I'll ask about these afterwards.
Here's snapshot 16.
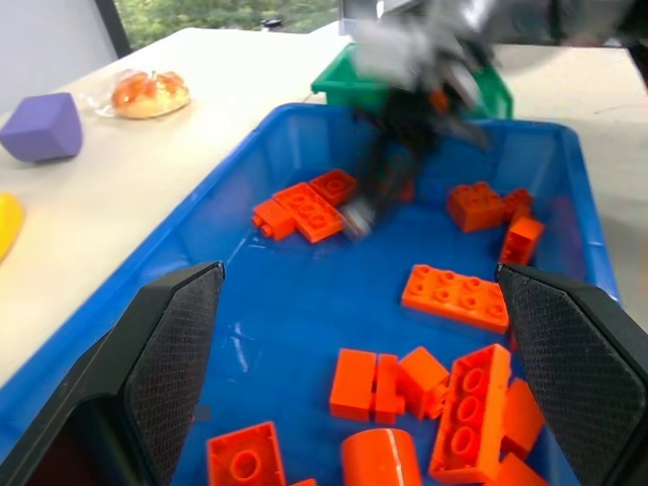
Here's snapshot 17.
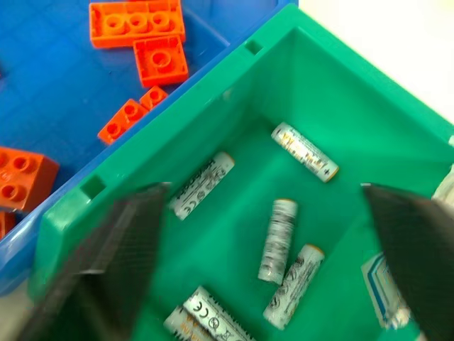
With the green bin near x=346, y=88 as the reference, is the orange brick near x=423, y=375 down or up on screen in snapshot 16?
down
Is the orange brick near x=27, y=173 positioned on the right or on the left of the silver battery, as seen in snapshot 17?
left
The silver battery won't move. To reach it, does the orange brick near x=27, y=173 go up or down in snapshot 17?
down
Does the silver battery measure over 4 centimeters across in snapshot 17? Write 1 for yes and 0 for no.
0
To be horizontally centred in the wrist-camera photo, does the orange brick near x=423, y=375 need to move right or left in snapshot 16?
left
